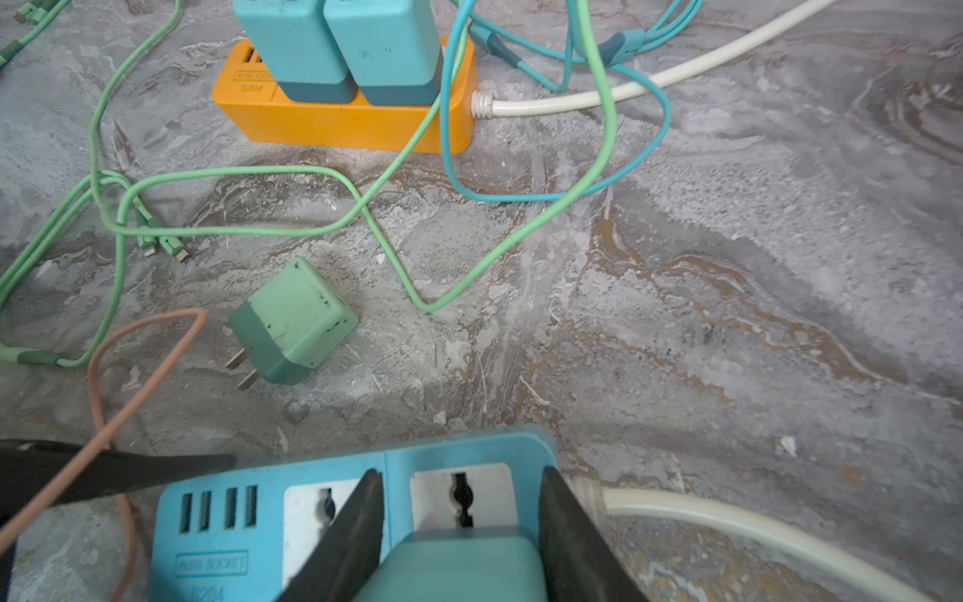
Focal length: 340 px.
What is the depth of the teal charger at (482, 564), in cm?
7.9
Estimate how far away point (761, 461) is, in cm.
13.6
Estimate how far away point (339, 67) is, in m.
0.166
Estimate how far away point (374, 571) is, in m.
0.078
